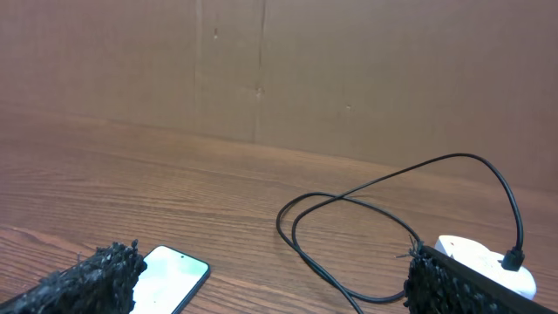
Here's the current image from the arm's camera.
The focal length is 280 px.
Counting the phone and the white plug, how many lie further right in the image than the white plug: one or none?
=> None.
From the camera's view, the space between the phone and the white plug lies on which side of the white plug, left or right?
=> Left.
